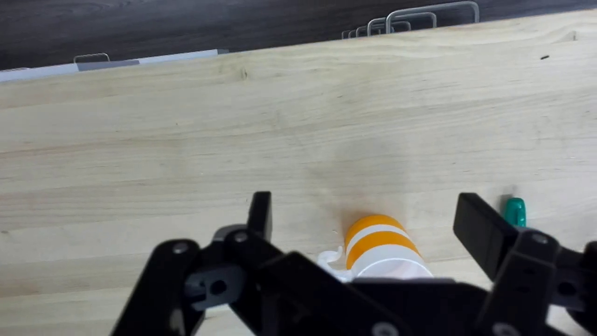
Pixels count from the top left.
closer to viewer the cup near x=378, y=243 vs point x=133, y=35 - The cup near x=378, y=243.
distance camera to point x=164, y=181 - 0.346 m.
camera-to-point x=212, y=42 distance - 1.113 m.
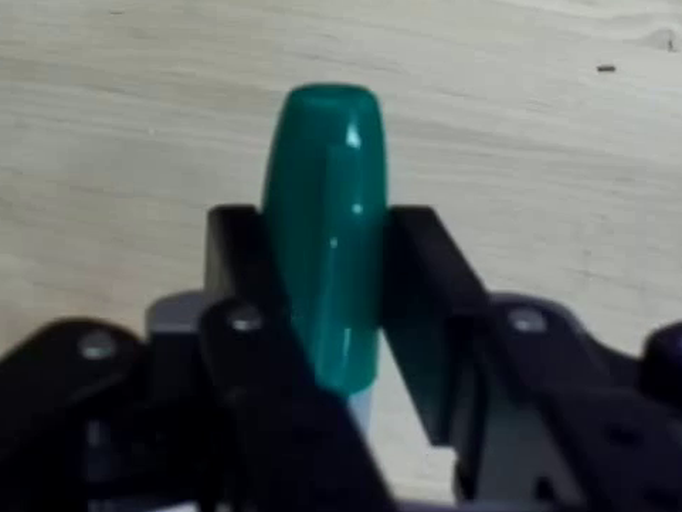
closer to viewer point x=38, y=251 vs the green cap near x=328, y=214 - The green cap near x=328, y=214.
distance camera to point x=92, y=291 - 0.354 m.
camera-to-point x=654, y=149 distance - 0.406 m.
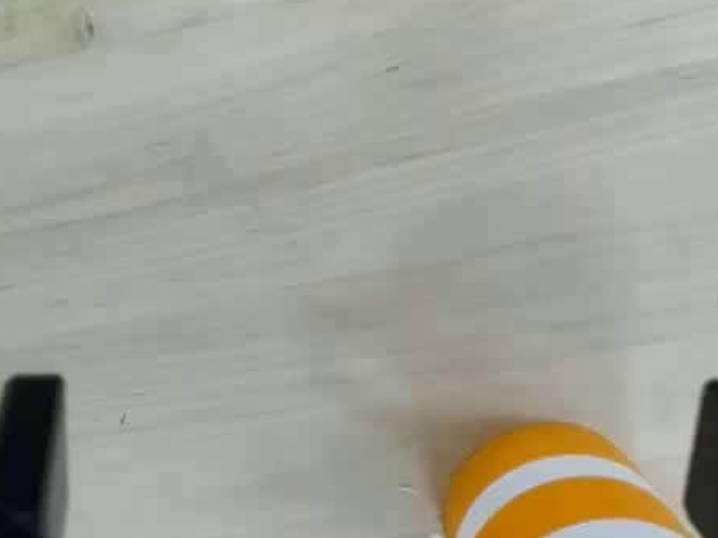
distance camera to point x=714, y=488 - 0.162 m.
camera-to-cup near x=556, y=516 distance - 0.340 m.
